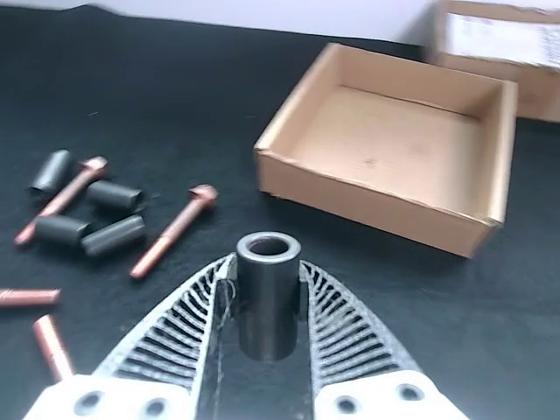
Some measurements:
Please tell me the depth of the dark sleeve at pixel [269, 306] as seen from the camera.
4.7 inches
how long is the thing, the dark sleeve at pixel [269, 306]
1.6 inches
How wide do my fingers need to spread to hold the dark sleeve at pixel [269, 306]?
0.8 inches
